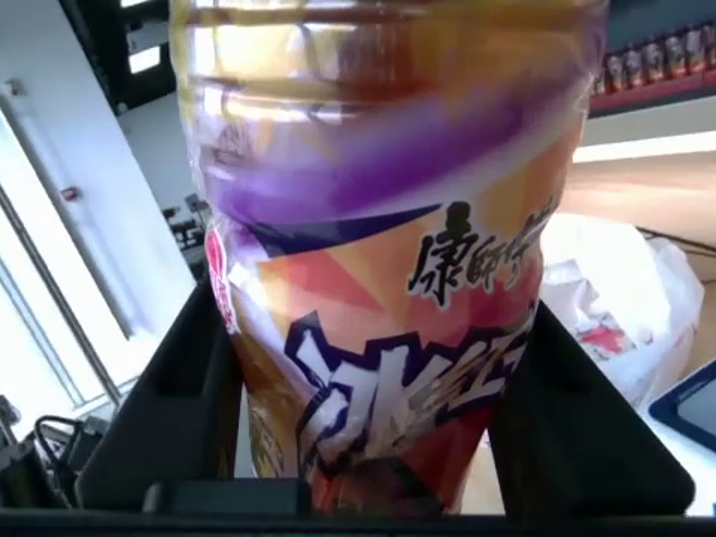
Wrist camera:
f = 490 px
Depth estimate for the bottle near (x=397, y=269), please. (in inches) Somewhere near 2.6 inches.
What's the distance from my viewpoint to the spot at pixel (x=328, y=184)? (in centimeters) 6.0 centimeters from the camera.
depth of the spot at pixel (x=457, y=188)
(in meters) Close to 0.063 meters.
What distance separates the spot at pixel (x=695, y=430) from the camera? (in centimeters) The spot at pixel (x=695, y=430) sits about 33.4 centimeters away.
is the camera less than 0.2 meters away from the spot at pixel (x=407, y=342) yes
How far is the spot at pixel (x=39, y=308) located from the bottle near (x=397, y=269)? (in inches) Straight line: 129.7 inches.
